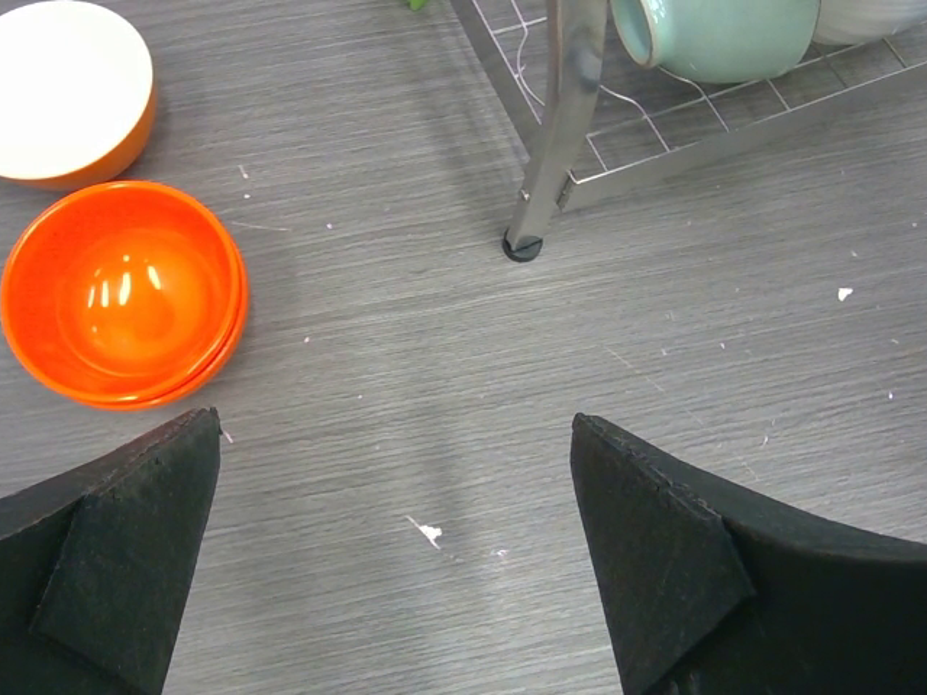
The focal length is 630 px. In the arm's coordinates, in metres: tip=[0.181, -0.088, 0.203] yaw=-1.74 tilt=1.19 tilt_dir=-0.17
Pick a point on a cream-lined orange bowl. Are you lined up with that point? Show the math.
Cream-lined orange bowl: pixel (48, 90)
Going straight down, the gripper lands at: (397, 497)
Error right in the picture ≈ -0.198 m
Error up in the picture ≈ 0.220 m
Picture right, in the arm's axes = (cos(yaw), sin(yaw)) = (cos(-1.74), sin(-1.74)) = (-0.168, -0.986)
Picture up, in the arm's axes = (-sin(yaw), cos(yaw)) = (0.986, -0.168)
Move = error right × picture right + error up × picture up = -0.198 × (-0.168, -0.986) + 0.220 × (0.986, -0.168) = (0.250, 0.158) m
New position = tip + move = (0.181, -0.088) + (0.250, 0.158) = (0.431, 0.070) m
Distance to move = √(0.250² + 0.158²) = 0.296 m
Lined up (within 0.02 m)? 0.296 ≥ 0.02, so no
